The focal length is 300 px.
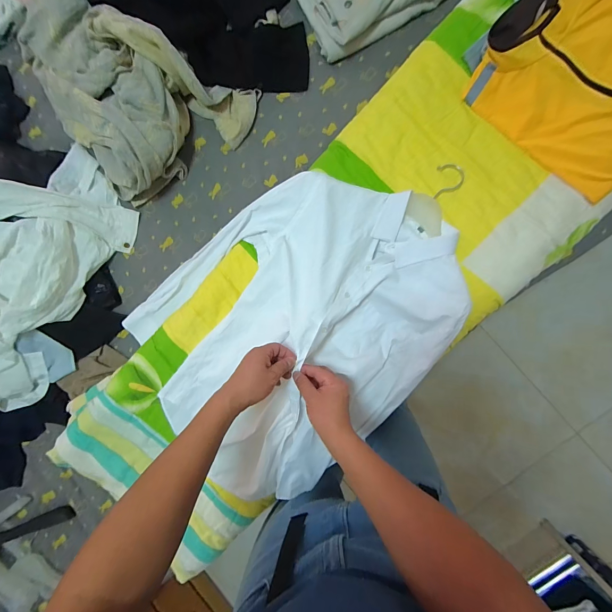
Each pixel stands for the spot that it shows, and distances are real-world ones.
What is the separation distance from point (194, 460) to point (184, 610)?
1437 millimetres

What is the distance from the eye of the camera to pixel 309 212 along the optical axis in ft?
1.945

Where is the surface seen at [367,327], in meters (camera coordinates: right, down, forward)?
(0.116, 0.041, 0.602)

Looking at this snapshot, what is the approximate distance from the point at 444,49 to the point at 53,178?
958 mm

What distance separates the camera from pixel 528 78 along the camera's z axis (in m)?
0.582

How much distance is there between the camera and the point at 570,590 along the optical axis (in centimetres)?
111.1

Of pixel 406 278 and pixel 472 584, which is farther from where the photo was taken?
pixel 406 278

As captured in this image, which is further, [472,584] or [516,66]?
[516,66]

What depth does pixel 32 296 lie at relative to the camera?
0.684m

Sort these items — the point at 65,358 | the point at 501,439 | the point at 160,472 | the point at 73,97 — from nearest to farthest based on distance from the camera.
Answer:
the point at 160,472 < the point at 73,97 < the point at 65,358 < the point at 501,439

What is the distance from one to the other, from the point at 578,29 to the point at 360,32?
409 mm

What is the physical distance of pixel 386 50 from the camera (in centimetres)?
70.7

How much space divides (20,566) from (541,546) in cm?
174.5

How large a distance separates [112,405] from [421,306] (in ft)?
2.302

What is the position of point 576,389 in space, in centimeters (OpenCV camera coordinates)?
(111.5, 34.4, 132.7)

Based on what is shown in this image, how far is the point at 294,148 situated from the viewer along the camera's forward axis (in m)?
0.737

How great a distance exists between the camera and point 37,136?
81.3cm

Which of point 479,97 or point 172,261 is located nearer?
point 479,97

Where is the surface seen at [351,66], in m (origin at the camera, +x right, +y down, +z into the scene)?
(0.105, -0.577, 0.721)

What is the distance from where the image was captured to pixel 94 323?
78.1 centimetres

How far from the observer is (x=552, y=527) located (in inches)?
50.50

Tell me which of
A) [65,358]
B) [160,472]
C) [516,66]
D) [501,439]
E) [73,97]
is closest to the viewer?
[160,472]

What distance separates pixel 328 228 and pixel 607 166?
0.536 meters
